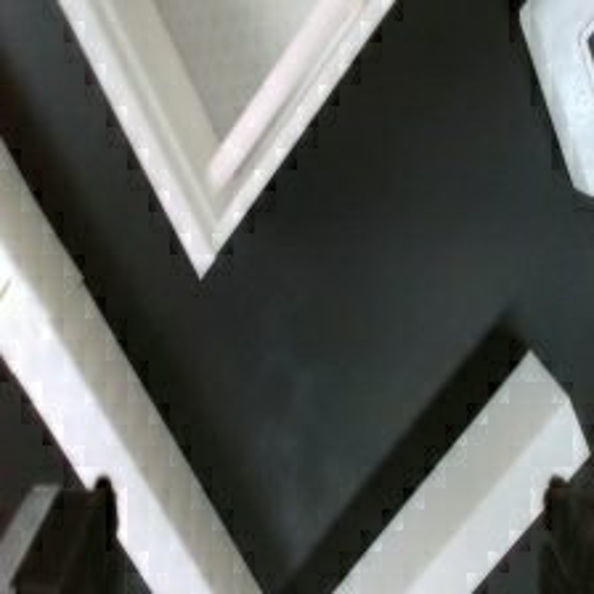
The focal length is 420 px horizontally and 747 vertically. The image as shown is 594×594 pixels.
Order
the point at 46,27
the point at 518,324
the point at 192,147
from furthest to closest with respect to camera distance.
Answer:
the point at 518,324 > the point at 46,27 > the point at 192,147

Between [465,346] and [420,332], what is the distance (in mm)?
23

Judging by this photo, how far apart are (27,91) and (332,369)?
15.1 cm

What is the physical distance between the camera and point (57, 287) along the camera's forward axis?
178mm

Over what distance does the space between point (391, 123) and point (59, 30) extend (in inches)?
5.59

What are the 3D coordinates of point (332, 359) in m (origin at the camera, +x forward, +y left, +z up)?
(0.204, -0.015, -0.018)

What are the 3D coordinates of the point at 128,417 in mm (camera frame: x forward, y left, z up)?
(187, 77, -31)

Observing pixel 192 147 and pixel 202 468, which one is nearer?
pixel 192 147

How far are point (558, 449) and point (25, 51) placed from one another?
24.5cm

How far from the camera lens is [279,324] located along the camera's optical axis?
200 millimetres

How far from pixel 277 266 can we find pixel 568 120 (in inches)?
5.08

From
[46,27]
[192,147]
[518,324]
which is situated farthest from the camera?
[518,324]

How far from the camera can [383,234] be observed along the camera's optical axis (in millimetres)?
194

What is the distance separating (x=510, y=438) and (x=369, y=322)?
69mm

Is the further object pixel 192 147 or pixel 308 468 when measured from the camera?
pixel 308 468

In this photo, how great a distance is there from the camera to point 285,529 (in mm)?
218

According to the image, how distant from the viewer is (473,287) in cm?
20.0

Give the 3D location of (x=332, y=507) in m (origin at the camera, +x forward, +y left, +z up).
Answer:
(0.217, -0.016, -0.063)

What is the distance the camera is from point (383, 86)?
18.3 centimetres

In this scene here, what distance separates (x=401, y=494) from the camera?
217 millimetres

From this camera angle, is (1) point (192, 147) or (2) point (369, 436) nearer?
(1) point (192, 147)

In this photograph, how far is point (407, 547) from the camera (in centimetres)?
20.3

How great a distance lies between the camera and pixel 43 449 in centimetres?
20.6
